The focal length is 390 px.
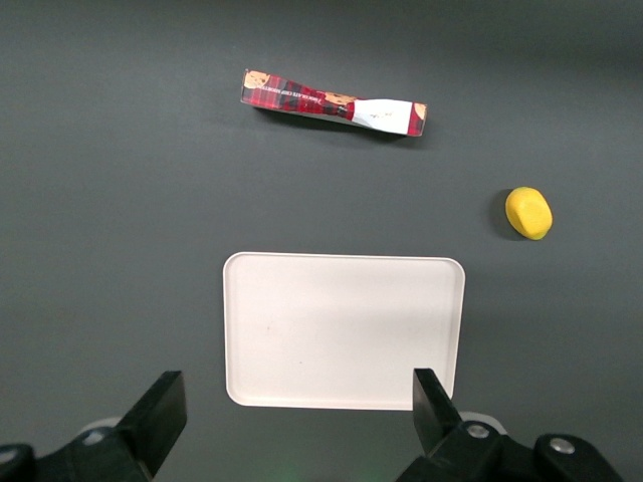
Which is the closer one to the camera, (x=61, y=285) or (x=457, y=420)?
(x=457, y=420)

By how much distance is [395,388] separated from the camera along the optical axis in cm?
58.9

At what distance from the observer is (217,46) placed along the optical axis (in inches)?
19.16

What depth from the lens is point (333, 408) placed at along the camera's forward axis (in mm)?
597

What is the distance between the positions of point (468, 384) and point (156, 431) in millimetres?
558

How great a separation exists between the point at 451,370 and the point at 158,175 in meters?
0.501

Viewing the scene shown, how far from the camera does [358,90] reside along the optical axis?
0.500 m

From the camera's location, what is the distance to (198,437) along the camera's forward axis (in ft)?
1.974

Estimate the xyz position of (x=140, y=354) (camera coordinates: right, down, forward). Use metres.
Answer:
(-0.272, 0.161, 0.572)

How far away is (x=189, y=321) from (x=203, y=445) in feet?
0.674

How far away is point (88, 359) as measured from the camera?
57.3cm

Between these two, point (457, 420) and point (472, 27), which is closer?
point (457, 420)

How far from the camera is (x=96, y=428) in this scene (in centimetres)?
10.7

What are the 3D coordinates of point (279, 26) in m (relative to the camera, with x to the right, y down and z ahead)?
(-0.056, -0.275, 0.485)

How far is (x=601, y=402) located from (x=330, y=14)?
0.680 meters

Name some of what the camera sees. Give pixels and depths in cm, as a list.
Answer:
- tray (344,328): 56.9 cm

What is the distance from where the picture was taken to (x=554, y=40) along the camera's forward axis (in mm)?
484
